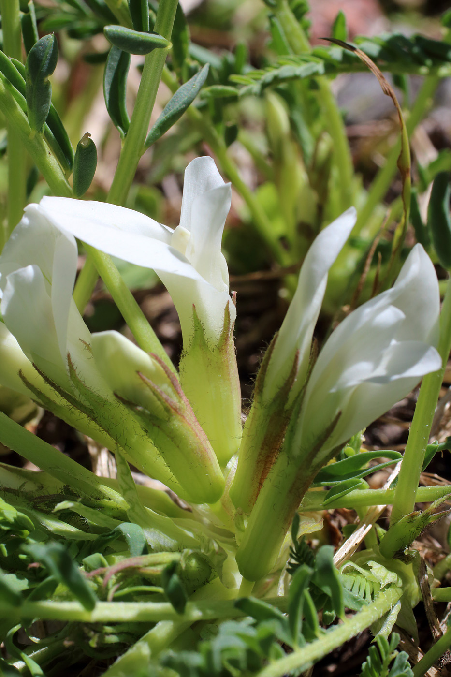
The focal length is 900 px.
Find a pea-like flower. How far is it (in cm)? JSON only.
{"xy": [182, 282], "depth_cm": 7.5}
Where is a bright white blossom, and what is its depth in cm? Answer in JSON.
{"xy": [371, 360], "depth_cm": 6.5}
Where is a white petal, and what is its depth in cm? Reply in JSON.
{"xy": [307, 303], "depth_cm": 6.7}
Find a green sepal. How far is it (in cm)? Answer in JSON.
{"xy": [214, 387], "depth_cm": 7.7}
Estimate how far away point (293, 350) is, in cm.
7.0
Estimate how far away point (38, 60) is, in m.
0.072
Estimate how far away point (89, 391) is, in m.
0.073
